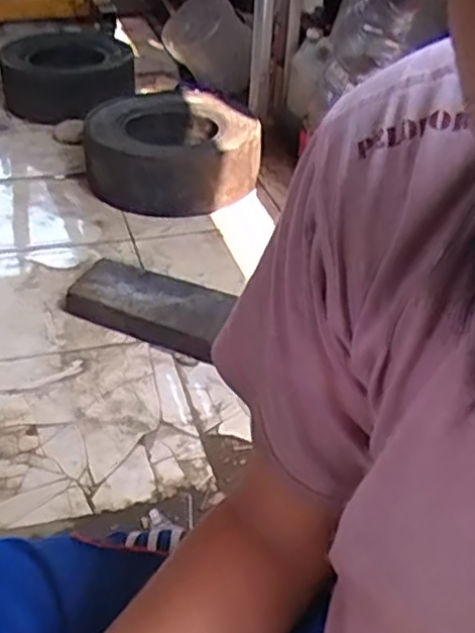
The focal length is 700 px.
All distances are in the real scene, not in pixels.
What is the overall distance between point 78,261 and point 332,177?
1.39m

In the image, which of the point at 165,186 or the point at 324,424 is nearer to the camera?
the point at 324,424

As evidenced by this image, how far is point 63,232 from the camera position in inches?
70.34

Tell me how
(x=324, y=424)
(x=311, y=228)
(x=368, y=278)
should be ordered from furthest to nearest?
(x=324, y=424)
(x=311, y=228)
(x=368, y=278)

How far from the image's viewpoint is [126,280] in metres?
1.44

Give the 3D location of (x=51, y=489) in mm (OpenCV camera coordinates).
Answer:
(-295, 274, 1085)

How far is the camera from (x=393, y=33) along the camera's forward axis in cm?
163.2

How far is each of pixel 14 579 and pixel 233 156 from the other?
137.6 cm

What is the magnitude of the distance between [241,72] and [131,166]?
0.82m

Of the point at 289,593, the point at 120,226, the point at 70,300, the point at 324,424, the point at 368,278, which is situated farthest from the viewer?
the point at 120,226

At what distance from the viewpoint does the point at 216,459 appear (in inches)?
45.52

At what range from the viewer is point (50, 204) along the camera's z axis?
187.8 centimetres

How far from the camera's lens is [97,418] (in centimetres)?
121.8

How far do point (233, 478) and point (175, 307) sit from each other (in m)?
0.42

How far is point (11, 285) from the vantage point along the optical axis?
5.058 ft

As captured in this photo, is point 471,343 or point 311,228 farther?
point 311,228

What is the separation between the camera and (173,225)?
5.887 ft

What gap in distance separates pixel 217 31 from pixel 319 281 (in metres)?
2.19

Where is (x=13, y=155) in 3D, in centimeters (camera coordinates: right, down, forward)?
(-65.3, -46.6, 203.6)

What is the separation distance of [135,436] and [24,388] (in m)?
0.24

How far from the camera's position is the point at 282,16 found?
2.02 m

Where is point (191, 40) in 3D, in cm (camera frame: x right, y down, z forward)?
(-15.0, -87.6, 227.7)

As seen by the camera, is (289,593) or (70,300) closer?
(289,593)
